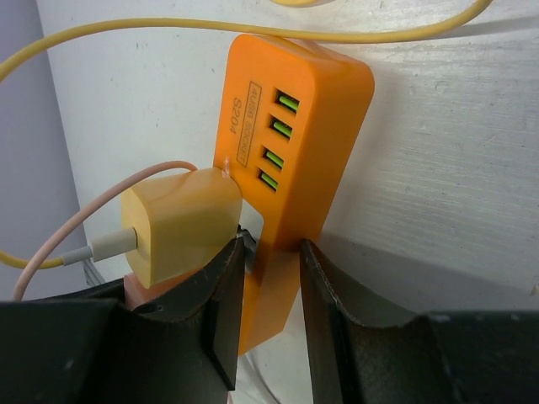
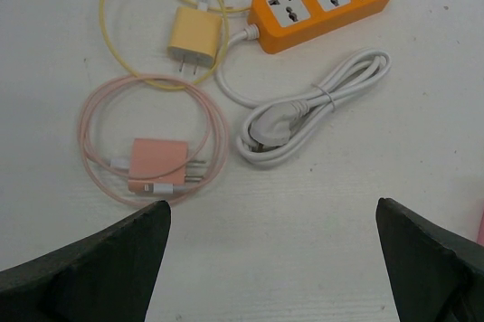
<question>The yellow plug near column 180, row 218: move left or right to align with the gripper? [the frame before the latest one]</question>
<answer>right</answer>
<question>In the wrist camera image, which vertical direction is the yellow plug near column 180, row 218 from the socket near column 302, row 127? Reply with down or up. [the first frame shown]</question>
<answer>down</answer>
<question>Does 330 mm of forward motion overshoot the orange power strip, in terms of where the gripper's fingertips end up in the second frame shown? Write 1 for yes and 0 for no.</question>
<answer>1</answer>
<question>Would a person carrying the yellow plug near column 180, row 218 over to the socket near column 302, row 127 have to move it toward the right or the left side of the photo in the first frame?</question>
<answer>right</answer>
